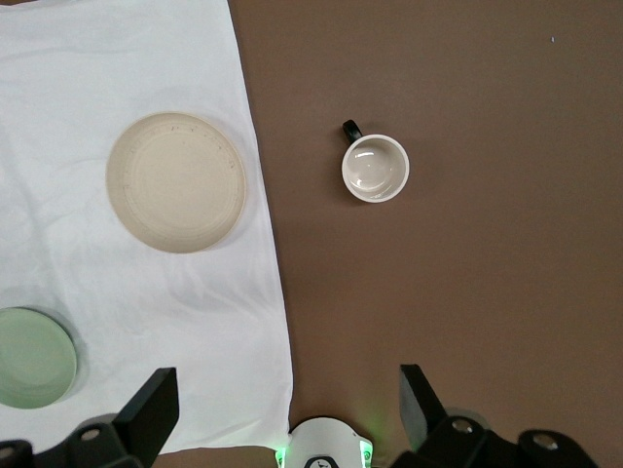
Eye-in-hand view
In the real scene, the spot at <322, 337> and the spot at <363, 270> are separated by 14.4 centimeters, point to point.
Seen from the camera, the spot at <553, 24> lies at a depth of 56.0 centimeters.
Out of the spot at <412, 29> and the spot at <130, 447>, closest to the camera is the spot at <130, 447>.
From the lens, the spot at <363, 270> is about 64.7 centimeters away.
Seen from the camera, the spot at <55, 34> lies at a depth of 58.1 centimeters.
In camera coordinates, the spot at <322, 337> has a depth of 67.5 centimeters.
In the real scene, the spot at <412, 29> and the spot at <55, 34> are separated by 55.0 centimeters, point to point.
